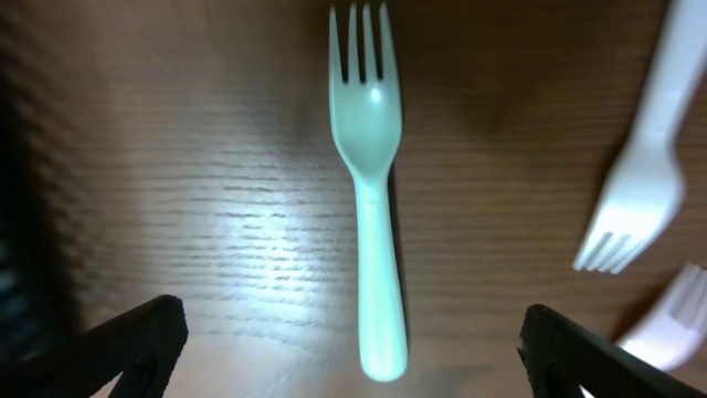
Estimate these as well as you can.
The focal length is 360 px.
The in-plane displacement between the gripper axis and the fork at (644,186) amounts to 10.8 centimetres right and 2.1 centimetres up.
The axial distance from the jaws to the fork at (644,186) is 4.9 centimetres.
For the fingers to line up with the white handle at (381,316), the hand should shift 1.4 centimetres right.
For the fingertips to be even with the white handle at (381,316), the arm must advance 5.0 centimetres.
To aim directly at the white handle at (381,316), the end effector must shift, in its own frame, down.
